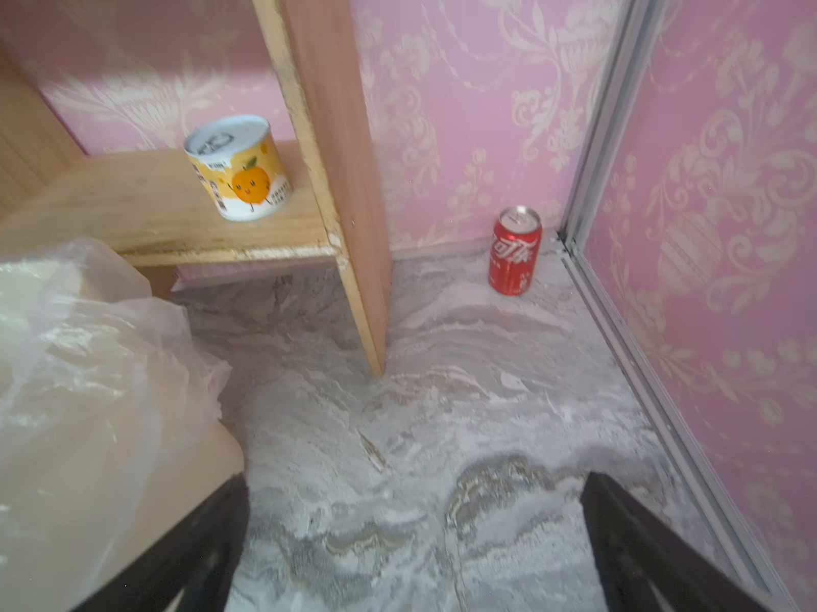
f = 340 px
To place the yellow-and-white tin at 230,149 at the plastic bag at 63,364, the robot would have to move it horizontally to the left in the image.
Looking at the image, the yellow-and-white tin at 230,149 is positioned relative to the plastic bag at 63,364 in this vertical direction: up.
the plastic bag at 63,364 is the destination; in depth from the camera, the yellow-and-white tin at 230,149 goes closer
